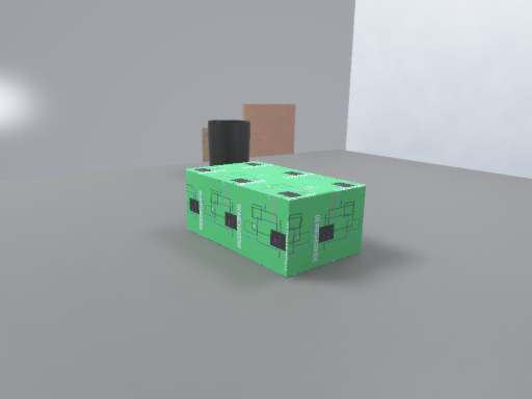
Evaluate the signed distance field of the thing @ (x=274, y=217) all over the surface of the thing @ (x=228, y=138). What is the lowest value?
0.158 m

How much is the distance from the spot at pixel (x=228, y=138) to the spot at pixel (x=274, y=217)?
0.290 m

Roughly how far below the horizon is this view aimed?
14 degrees

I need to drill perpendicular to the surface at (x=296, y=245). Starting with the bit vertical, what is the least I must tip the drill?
90 degrees

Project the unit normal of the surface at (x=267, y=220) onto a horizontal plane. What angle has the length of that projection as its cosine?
0 degrees

